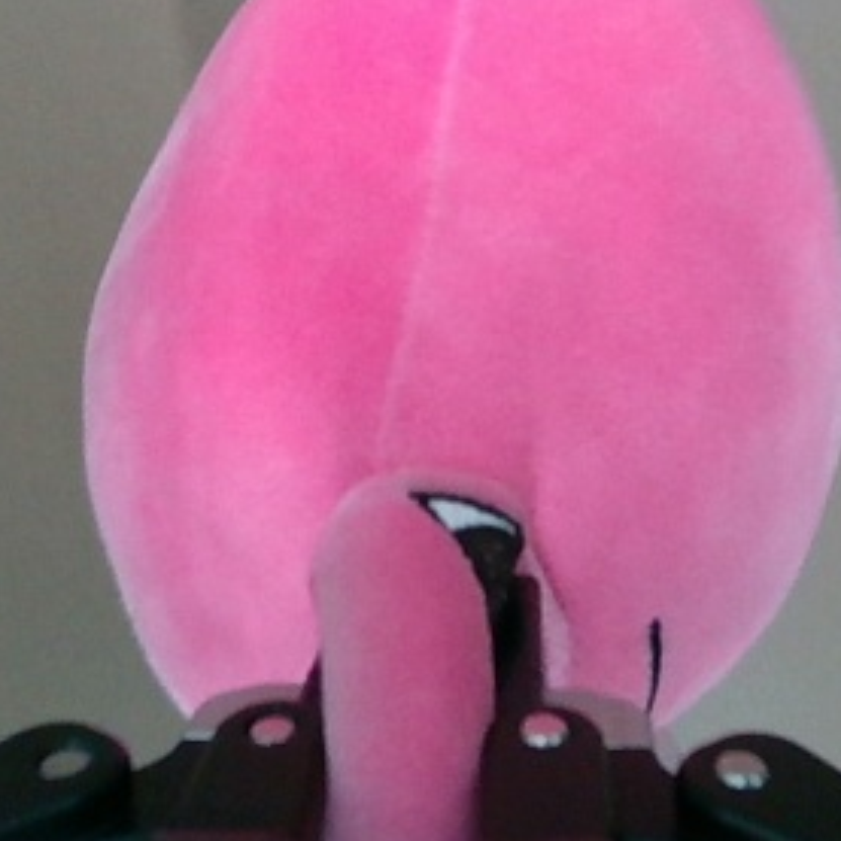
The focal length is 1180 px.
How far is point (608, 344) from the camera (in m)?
0.188
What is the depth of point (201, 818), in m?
0.103
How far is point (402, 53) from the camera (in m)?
0.195
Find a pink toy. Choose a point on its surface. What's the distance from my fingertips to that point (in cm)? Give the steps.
Where the fingertips would meet: at (442, 694), depth ≈ 16.4 cm
Pink toy: at (484, 238), depth ≈ 18.5 cm
Ahead = object depth - fingertip depth = 18.5 - 16.4 = 2.1 cm
Right of the fingertips ≈ 0.5 cm
Down from the fingertips ≈ -6.4 cm
Straight-line distance = √(ahead² + right² + down²) = √(2.1² + 0.5² + (-6.4)²) = 6.8 cm
